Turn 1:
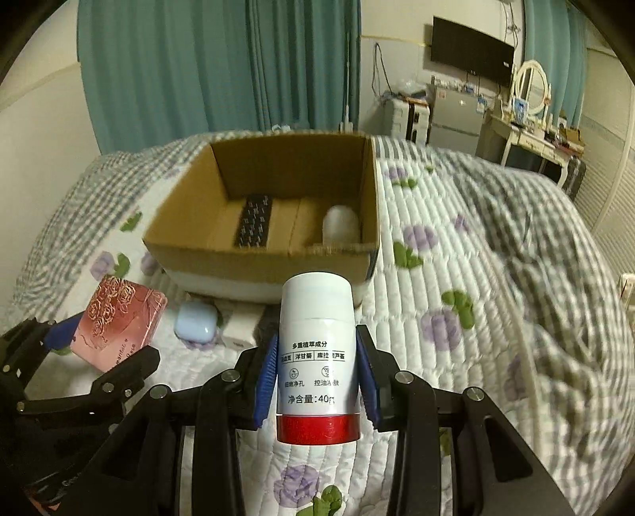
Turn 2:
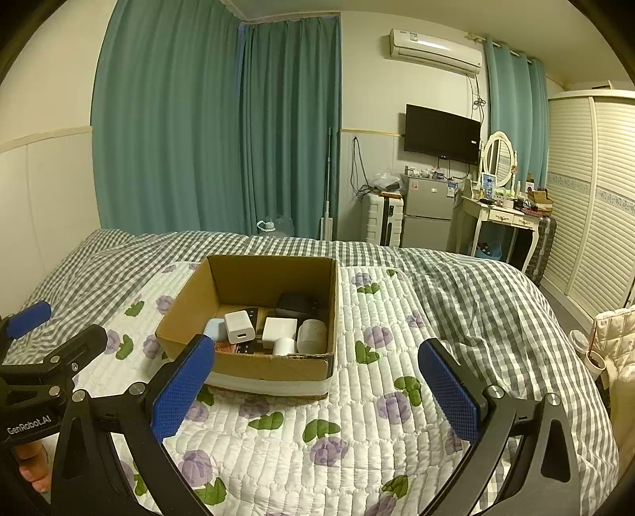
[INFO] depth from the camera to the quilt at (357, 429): 24 cm
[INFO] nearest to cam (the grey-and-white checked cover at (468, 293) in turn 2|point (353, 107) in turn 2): The grey-and-white checked cover at (468, 293) in turn 2
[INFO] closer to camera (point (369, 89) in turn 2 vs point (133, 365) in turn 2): Point (133, 365) in turn 2
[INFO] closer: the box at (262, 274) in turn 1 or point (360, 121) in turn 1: The box at (262, 274) in turn 1
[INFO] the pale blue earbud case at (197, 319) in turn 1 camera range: 24 cm
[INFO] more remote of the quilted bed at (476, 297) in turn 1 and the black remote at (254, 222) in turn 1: The black remote
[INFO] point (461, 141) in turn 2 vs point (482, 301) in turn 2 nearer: Point (482, 301) in turn 2
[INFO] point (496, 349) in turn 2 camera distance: 25 cm
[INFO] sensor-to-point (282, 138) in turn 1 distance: 28 cm
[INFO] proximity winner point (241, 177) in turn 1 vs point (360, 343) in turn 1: Point (360, 343) in turn 1
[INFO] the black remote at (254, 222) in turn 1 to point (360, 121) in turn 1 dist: 196 cm
